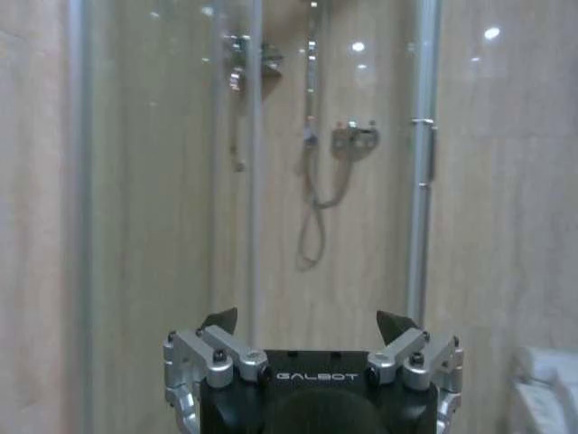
Point column 558, row 138 is how far from the camera in centimeters? Just the number. 114
Measured from the camera, is point column 364, row 111 farther than point column 15, row 28? Reply YES or NO. YES
Depth reading at point column 228, row 32 in centimeters? Just the number. 134
Tell me the distance from the viewpoint to point column 552, row 70. Give it in centimeters. Just the number. 114
How far from point column 558, row 138 is point column 282, row 114 in centimeters? Just the number. 113
Please tell me the depth of point column 282, row 114 as seen from the camera. Give it in centimeters. Just the number. 145
How far away does point column 524, row 143 sit from the point where this was shot in centimeters? Just the number. 117
